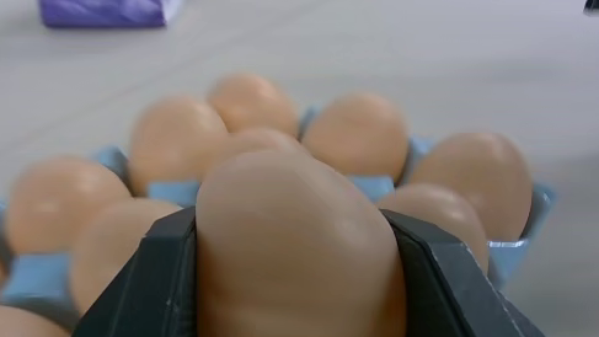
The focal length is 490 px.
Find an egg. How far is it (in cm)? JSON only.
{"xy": [481, 166], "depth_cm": 14.9}
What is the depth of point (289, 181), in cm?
8.2
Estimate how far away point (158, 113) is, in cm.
17.8
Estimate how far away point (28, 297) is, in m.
0.13
